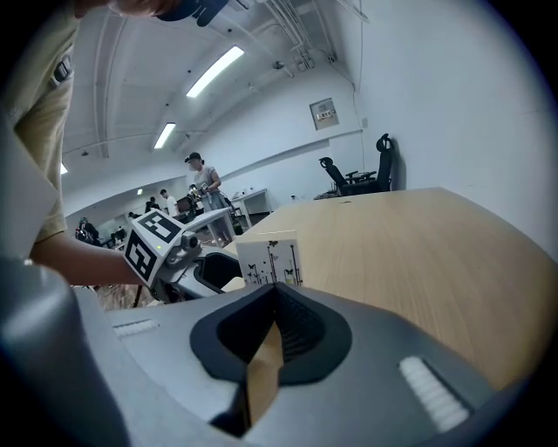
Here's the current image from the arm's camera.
(1) From the camera's viewpoint, is the spot at (354, 255) closer in than the spot at (245, 179)? Yes or no?
Solution: Yes
(2) Could you check if the spot at (306, 172) is closer to the camera than 6 m? Yes or no?
Solution: Yes
(3) Range to the spot at (308, 144) (meters)?
Solution: From where the picture was taken, the spot at (308, 144) is about 2.39 m away.
(4) Any idea how far the spot at (256, 200) is from the spot at (308, 144) (meters)?
Solution: From the spot at (256, 200) to the spot at (308, 144) it is 1.87 m.
(5) Distance of the spot at (215, 250) relative to the spot at (245, 179) (meters)?
Solution: From the spot at (245, 179) to the spot at (215, 250) it is 3.44 m.
(6) So how far away from us is the spot at (319, 178) in this picture (meters)?
Solution: Measured from the camera, the spot at (319, 178) is 2.58 m away.
(7) What is the distance between the camera and the spot at (215, 250) (meters)?
Solution: In this image, the depth of the spot at (215, 250) is roughly 0.20 m.
